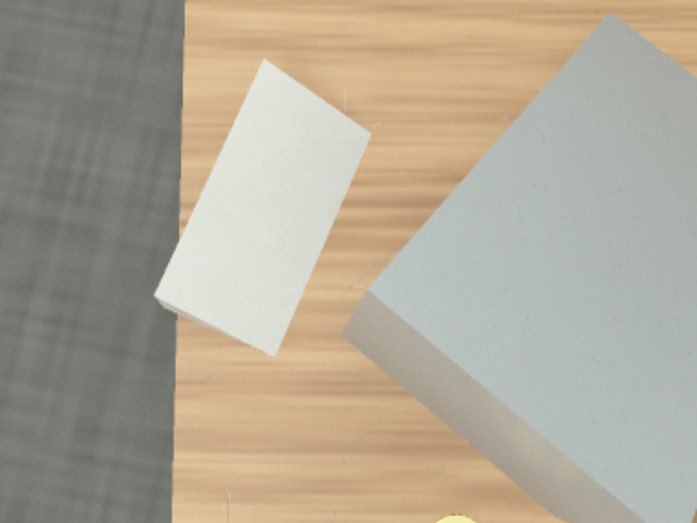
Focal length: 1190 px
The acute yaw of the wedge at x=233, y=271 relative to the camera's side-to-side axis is 67°.
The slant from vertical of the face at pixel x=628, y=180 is 51°.
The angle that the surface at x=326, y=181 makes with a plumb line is 50°.
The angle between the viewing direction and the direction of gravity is 9°.
